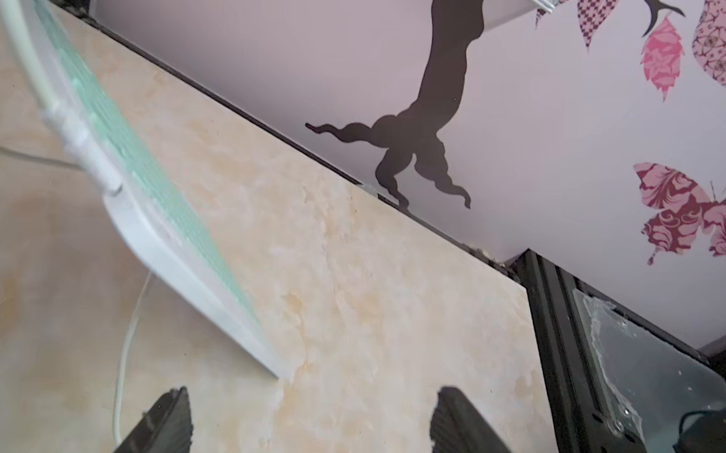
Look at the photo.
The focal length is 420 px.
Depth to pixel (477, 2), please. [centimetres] 47.9 cm
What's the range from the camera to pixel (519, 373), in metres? 0.472 m
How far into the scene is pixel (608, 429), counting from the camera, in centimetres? 46.9 cm
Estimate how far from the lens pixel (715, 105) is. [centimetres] 50.2 cm
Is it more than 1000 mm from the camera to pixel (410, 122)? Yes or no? no
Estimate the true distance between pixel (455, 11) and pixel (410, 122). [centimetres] 13.9 cm
